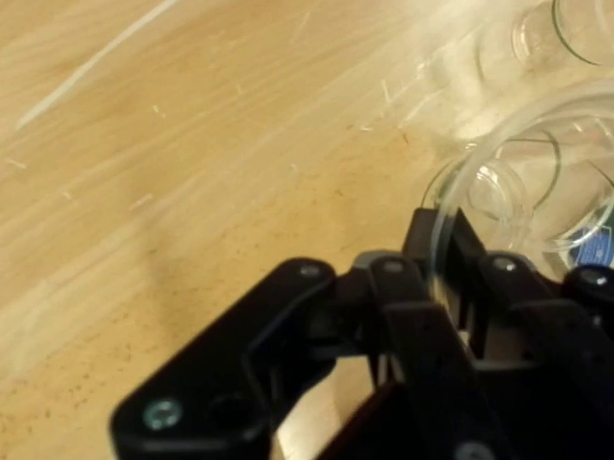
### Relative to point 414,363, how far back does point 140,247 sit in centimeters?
27.6

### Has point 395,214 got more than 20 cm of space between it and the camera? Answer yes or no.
yes

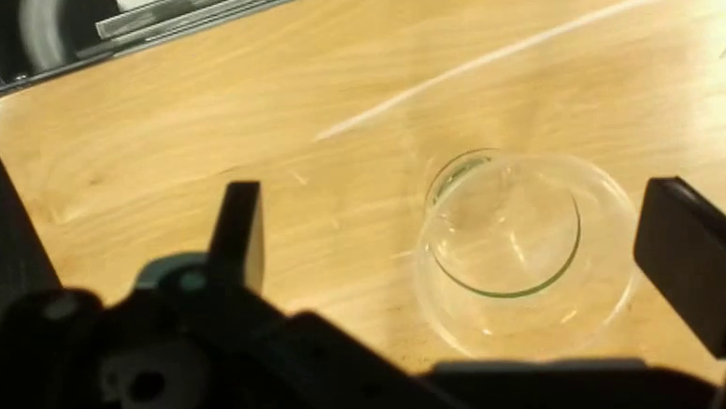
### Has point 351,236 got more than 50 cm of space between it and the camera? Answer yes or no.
no

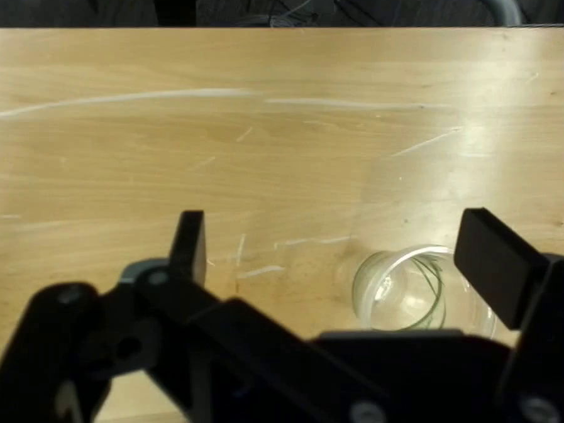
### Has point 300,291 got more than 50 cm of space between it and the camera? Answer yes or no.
no

